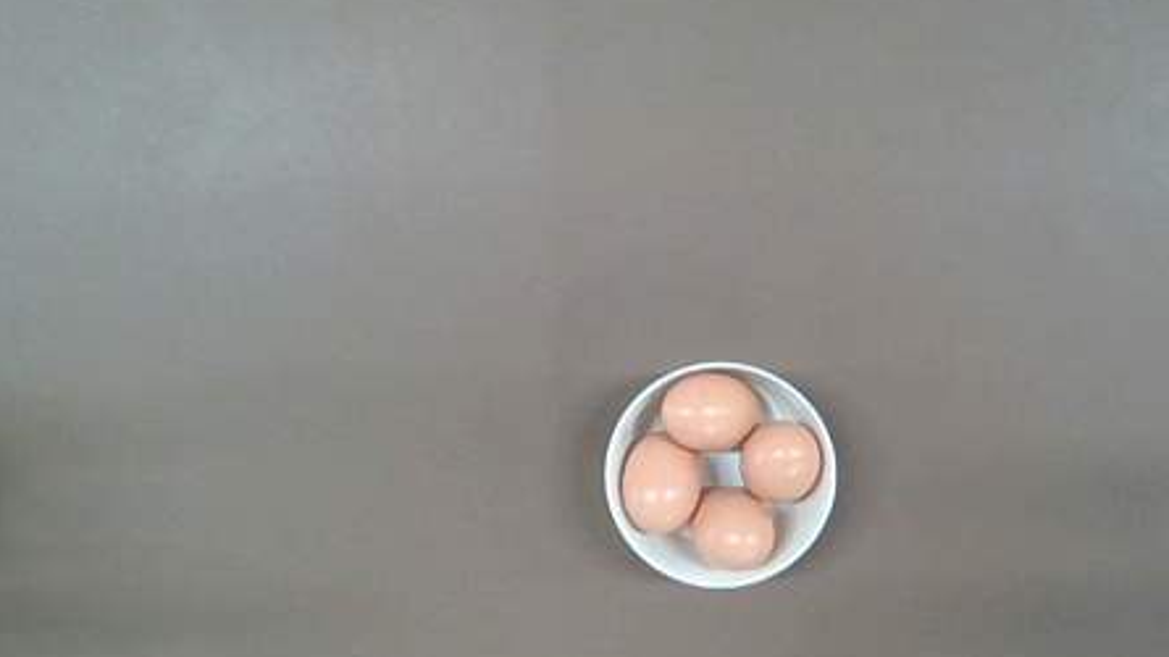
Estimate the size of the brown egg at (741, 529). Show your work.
Physical size ≈ 4.2 cm
Opposite edges: (692, 529), (773, 529)
Size in pixels = 773 - 692 = 81 px
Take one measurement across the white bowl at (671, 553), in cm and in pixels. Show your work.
Physical size ≈ 12.1 cm
Opposite edges: (605, 475), (836, 475)
Size in pixels = 836 - 605 = 231 px
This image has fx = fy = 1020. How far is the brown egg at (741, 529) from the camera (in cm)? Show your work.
Distance from the camera = focal length · physical size / size in pixels = 1020 · 4.2 / 81 = 52.9 cm
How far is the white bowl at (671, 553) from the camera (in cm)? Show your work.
Distance from the camera = focal length · physical size / size in pixels = 1020 · 12.1 / 231 = 53.4 cm
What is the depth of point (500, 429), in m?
0.570
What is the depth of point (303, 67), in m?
0.540
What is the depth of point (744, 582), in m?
0.537
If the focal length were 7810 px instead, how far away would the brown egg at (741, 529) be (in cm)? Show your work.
Distance from the camera = focal length · physical size / size in pixels = 7810 · 4.2 / 81 = 405.0 cm
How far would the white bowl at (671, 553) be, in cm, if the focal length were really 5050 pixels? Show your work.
Distance from the camera = focal length · physical size / size in pixels = 5050 · 12.1 / 231 = 264.5 cm
